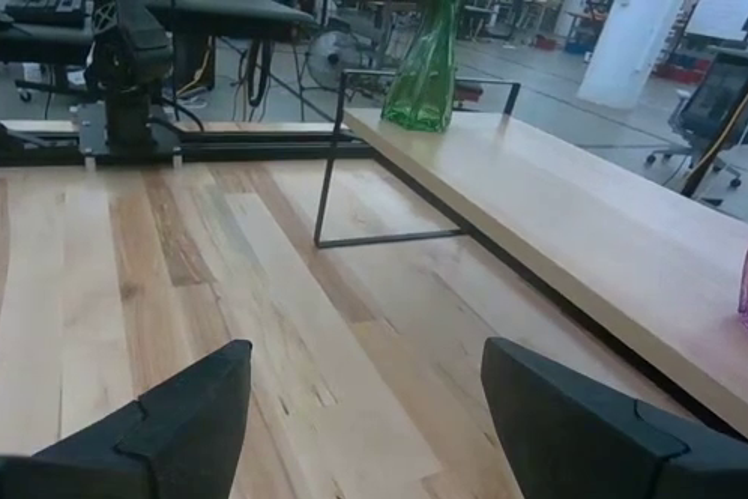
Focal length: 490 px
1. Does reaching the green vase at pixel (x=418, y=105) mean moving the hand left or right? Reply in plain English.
To grasp the green vase at pixel (x=418, y=105), the jaws have to slide right.
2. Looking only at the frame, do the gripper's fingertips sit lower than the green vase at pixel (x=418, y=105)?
Yes.
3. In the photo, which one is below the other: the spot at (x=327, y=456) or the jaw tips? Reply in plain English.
The spot at (x=327, y=456) appears below the jaw tips in the photo.
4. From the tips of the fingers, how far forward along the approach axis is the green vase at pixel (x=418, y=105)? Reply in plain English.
The approach depth from the fingertips to the green vase at pixel (x=418, y=105) is about 0.338 metres.
